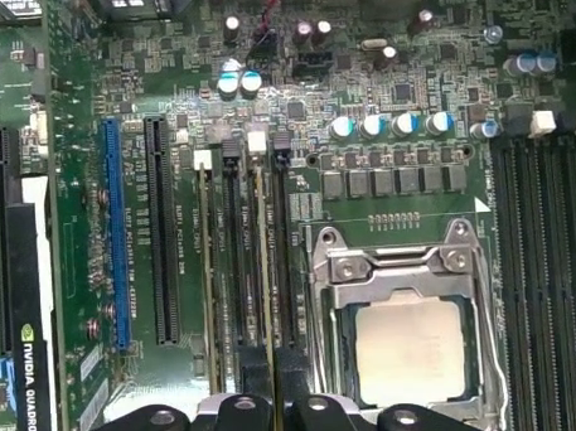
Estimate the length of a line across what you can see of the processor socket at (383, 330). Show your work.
Actual size: about 7.6 cm
Edge pixels: (311, 335), (493, 323)
Size in the image = sqrt((493 - 311)^2 + (335 - 323)^2) = 182 px
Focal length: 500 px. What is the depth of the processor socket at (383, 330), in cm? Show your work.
Depth = focal length * actual size / size in the image = 500 * 7.6 / 182 = 20.9 cm
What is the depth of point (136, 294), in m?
0.203
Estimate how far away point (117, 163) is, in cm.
20.1
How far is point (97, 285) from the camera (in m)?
0.167
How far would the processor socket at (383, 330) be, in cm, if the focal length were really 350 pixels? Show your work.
Depth = focal length * actual size / size in the image = 350 * 7.6 / 182 = 14.6 cm
